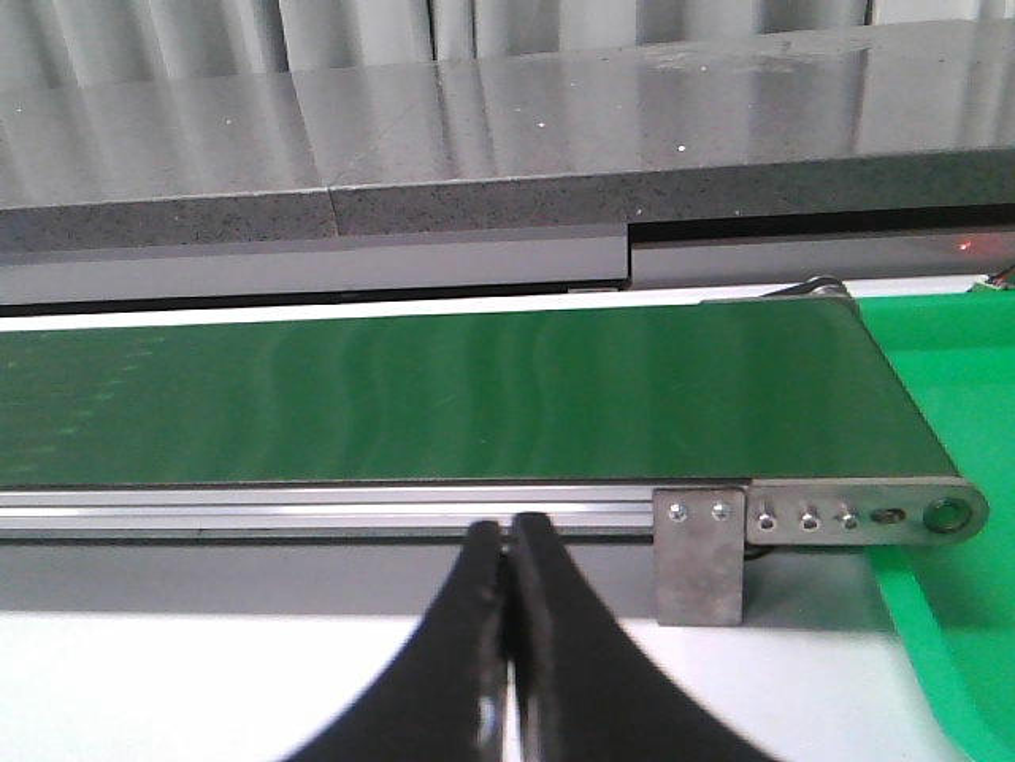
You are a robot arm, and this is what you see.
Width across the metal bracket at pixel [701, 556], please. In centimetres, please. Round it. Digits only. 3
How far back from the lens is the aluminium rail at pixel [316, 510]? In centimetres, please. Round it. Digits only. 31
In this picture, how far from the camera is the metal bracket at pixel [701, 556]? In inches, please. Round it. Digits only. 12
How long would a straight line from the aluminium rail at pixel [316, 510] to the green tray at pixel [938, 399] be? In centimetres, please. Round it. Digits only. 33
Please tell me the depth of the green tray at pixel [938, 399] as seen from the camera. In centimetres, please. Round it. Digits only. 43
